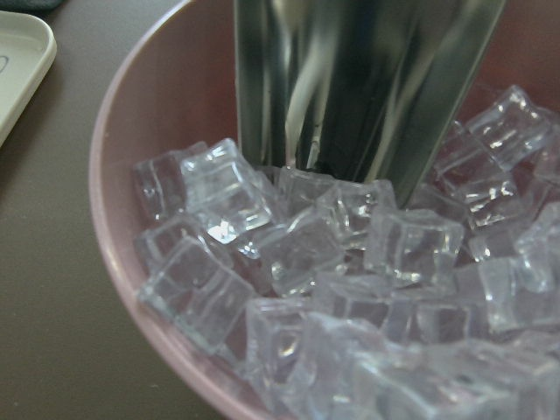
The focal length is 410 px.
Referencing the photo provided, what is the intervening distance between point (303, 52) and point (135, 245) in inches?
3.50

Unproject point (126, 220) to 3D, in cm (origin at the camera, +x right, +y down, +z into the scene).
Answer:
(-4.6, 0.2, 12.2)

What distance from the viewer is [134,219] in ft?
0.418

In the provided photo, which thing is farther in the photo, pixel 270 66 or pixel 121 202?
pixel 270 66

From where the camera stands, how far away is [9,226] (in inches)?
8.72

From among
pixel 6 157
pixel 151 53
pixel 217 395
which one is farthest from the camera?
pixel 6 157

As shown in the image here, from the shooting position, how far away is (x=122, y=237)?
0.114 m

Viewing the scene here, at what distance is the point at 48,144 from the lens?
0.245 m

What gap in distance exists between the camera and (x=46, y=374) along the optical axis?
189 mm

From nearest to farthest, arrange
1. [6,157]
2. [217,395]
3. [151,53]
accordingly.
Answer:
1. [217,395]
2. [151,53]
3. [6,157]

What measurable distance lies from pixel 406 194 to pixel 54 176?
19.5 cm

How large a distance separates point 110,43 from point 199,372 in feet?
0.864

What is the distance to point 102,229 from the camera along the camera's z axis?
0.107 meters

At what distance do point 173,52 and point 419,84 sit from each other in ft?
0.312

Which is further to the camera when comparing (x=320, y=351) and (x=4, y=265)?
(x=4, y=265)

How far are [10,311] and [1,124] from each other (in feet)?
0.353

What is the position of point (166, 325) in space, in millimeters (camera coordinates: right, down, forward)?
(-27, 27, 98)

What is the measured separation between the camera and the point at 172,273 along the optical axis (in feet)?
0.359

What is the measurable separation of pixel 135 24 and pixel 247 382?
278mm

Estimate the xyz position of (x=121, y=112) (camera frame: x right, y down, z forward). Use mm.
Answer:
(-53, -34, 137)

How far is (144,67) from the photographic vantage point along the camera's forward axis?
14.7 cm

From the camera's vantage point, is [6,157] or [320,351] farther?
[6,157]

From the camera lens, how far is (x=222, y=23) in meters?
0.174
